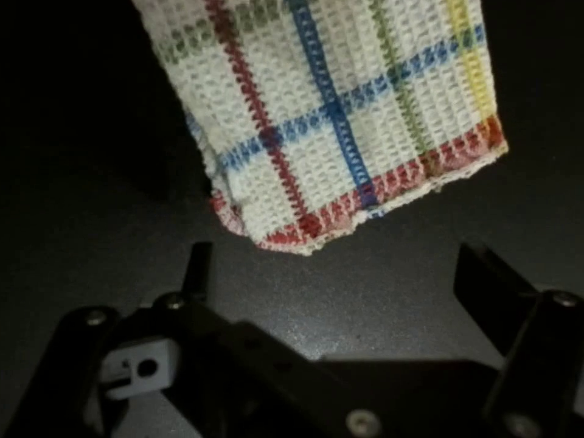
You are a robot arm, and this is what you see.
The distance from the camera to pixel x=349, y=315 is 22 cm.
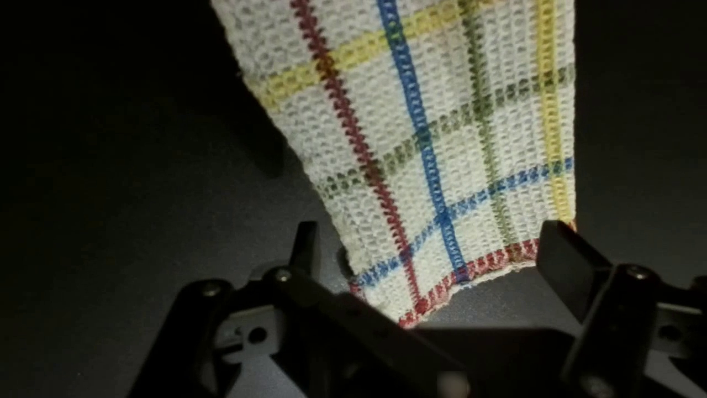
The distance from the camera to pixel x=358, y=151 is 15 cm.
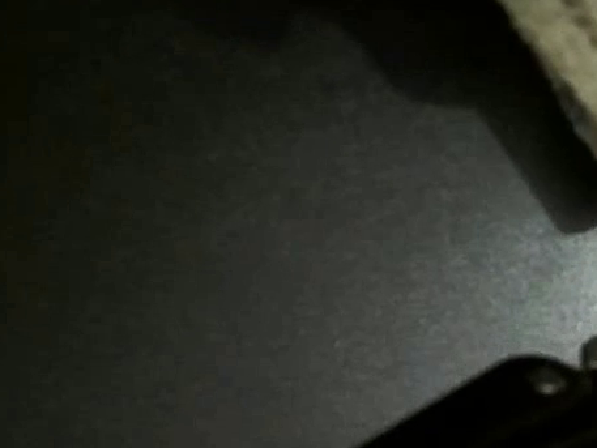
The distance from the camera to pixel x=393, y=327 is 18 cm.
